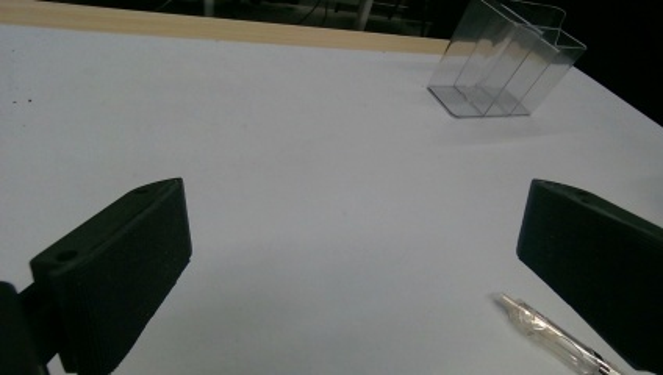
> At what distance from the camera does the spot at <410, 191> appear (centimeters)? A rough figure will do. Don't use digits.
Twenty-seven centimetres.
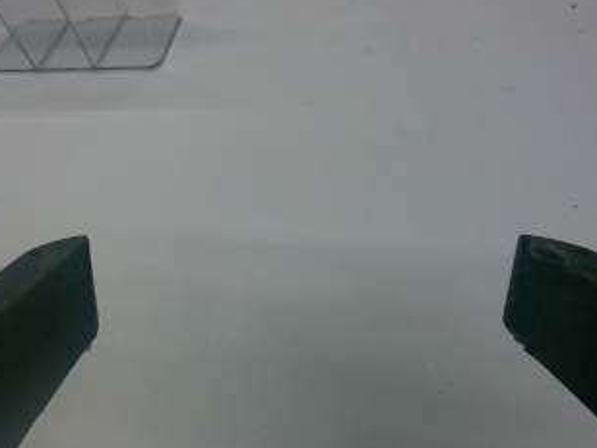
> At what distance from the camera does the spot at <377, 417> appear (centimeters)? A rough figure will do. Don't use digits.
Fourteen centimetres.
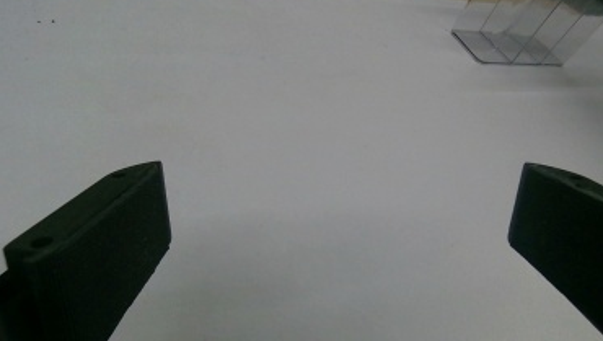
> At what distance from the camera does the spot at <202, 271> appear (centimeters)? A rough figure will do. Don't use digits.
Sixteen centimetres.
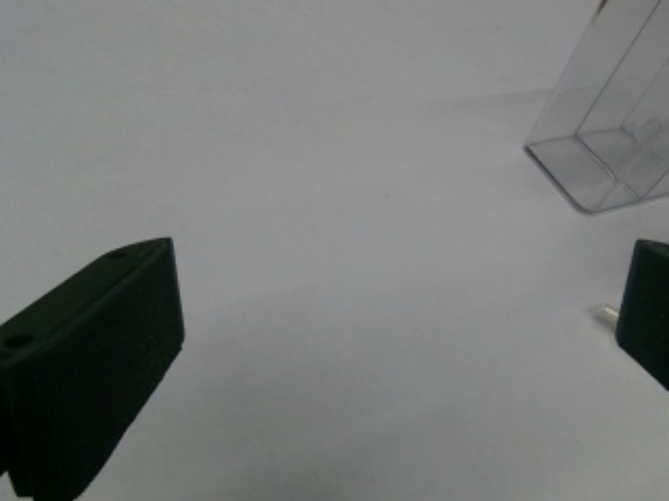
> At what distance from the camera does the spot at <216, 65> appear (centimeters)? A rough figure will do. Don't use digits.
Twenty-eight centimetres.
